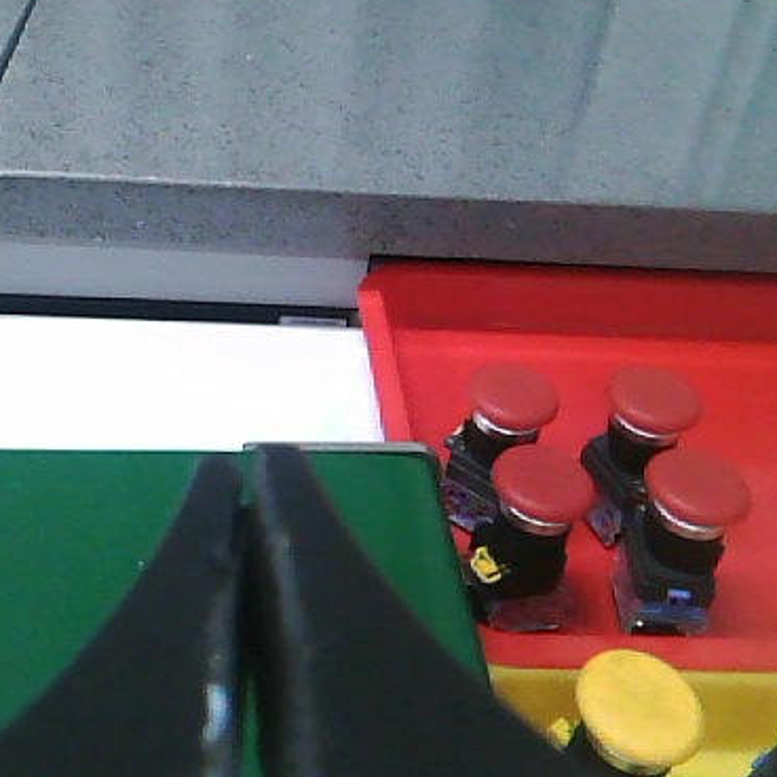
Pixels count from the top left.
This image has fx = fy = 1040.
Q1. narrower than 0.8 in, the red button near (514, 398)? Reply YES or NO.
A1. NO

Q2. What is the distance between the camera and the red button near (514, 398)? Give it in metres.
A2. ~0.427 m

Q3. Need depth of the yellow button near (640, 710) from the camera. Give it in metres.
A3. ~0.315 m

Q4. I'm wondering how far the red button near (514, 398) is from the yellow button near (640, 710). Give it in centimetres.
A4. ~13.6 cm

